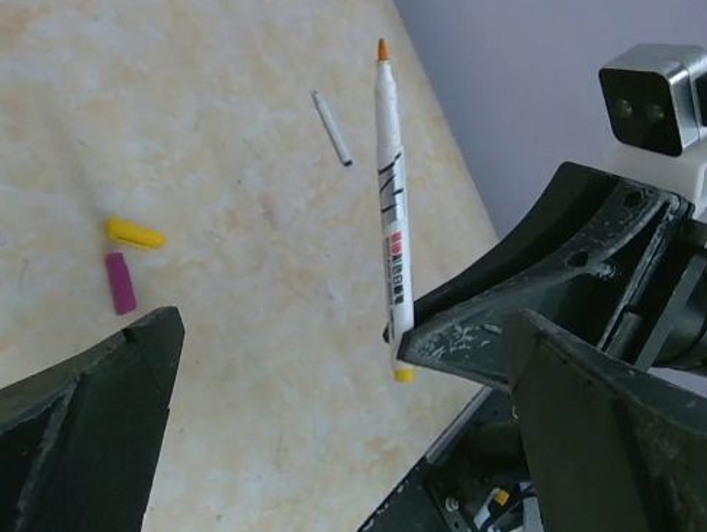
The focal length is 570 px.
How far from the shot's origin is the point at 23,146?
35.7cm

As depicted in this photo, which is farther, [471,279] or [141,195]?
[141,195]

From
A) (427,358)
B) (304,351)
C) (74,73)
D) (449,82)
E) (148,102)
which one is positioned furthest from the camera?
(449,82)

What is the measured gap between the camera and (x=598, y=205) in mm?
256

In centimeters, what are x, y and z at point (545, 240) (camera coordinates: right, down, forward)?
(8.5, -1.1, 25.3)

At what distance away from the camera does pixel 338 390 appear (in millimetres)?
500

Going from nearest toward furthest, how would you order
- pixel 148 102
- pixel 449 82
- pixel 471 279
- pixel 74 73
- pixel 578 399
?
pixel 578 399 < pixel 471 279 < pixel 74 73 < pixel 148 102 < pixel 449 82

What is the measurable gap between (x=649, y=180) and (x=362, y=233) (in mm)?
352

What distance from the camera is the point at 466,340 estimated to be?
22.8 centimetres

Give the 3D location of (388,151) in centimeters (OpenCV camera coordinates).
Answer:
(1.2, -4.0, 19.9)

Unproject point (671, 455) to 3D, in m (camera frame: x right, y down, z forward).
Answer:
(0.041, 0.024, 0.074)

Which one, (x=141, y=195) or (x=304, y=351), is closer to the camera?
(x=141, y=195)

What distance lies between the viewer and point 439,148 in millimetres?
751

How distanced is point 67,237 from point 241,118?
202mm

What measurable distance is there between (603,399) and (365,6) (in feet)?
2.353

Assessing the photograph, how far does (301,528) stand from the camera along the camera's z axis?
17.05 inches

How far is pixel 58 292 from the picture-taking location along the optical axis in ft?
1.146

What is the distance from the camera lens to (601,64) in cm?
70.3

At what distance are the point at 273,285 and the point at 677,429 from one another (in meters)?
0.420

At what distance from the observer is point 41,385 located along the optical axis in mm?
93

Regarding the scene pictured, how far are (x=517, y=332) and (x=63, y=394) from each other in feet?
0.326

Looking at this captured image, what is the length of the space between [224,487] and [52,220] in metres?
0.214

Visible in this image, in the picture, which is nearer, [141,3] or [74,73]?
[74,73]
